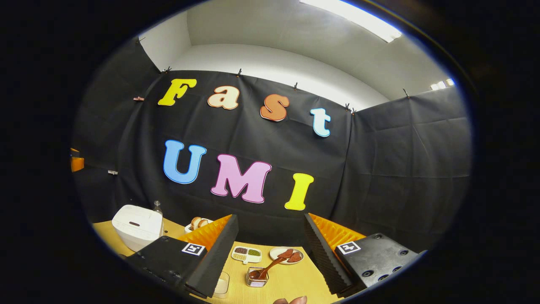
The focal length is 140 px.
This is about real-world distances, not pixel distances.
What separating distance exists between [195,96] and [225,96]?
10.27 inches

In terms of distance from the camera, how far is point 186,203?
74.3 centimetres

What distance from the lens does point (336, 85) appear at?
4.210 ft

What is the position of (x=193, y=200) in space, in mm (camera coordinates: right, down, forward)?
(-529, 353, 757)

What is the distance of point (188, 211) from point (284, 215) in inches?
27.46

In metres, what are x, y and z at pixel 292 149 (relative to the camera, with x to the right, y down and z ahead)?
(0.157, -0.040, 0.931)

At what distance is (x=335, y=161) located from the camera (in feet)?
3.20

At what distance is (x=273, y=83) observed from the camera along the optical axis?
1.02m

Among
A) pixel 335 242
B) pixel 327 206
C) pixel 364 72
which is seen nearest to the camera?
pixel 335 242

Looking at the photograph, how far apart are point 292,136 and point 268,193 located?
48.3cm

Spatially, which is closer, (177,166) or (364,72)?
(177,166)

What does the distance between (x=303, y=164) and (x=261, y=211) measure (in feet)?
1.50

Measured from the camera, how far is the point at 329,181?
933mm

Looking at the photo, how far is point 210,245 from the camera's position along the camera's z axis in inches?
2.91

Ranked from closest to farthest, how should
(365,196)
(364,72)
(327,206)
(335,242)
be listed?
(335,242)
(365,196)
(327,206)
(364,72)

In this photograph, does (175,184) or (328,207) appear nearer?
(175,184)

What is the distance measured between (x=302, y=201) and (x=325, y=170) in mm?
309

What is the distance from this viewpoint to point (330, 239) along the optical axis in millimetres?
80

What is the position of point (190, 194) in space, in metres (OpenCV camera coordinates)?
(-0.546, 0.307, 0.761)

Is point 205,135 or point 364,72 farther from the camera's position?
point 364,72

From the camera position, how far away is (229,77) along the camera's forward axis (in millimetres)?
956

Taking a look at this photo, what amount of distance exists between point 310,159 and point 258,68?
3.625ft

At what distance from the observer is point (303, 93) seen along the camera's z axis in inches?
42.11
